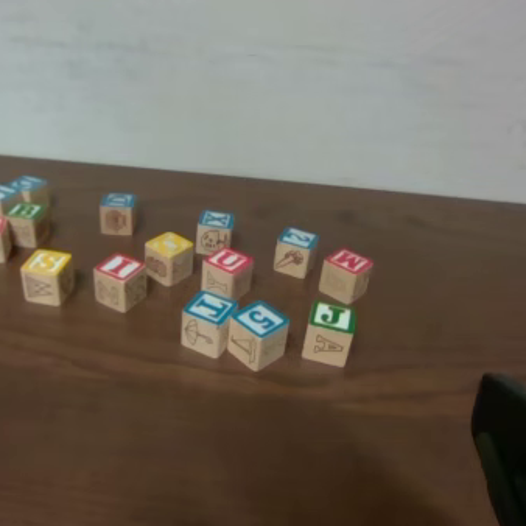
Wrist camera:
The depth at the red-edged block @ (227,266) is 393mm.
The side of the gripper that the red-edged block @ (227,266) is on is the right.
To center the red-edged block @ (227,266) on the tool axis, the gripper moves 17mm right and 105mm down.
